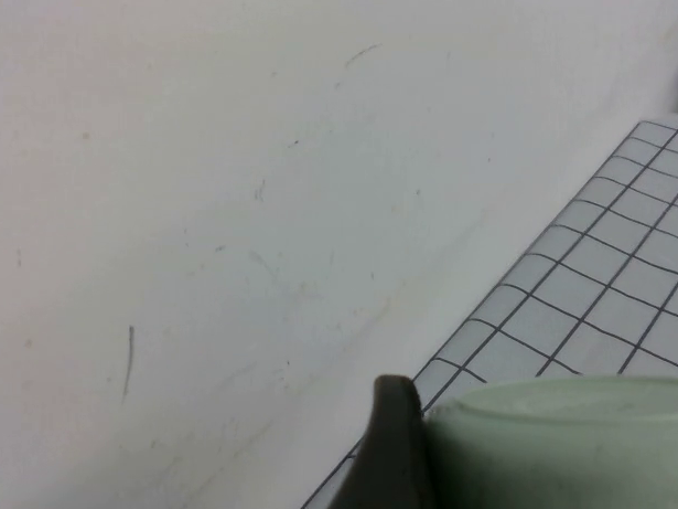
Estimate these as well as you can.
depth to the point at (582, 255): 56cm
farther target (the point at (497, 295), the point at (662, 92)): the point at (662, 92)
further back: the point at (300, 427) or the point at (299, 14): the point at (300, 427)
